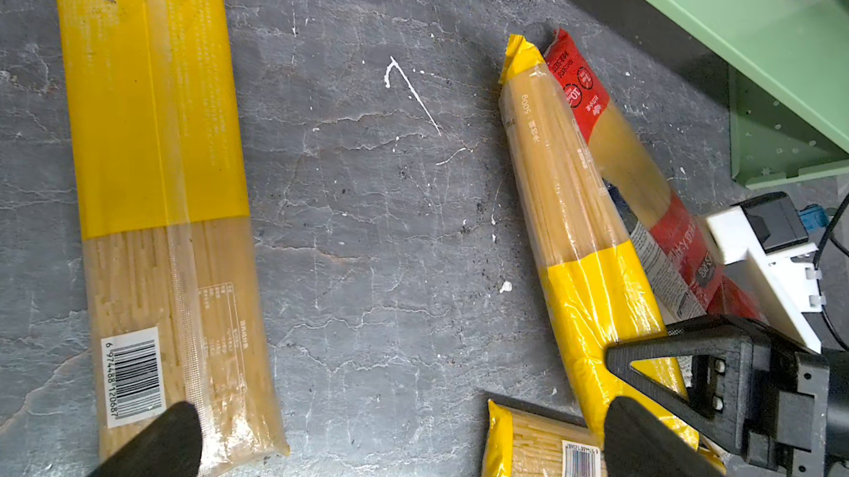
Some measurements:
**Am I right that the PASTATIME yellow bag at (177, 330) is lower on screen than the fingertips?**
no

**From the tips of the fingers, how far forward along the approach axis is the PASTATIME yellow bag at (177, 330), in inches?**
3.8 inches

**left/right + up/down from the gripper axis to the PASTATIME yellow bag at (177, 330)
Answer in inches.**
left by 4.4 inches / down by 2.5 inches

